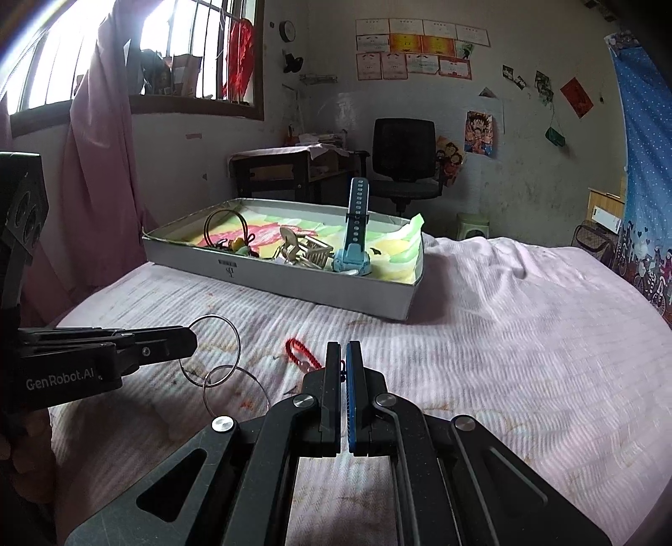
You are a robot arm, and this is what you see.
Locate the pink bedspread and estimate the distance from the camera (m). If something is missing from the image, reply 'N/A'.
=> (504, 336), 0.212 m
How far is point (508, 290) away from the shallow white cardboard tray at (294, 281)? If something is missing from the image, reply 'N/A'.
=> 0.285 m
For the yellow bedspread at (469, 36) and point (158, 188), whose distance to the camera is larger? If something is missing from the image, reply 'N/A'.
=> N/A
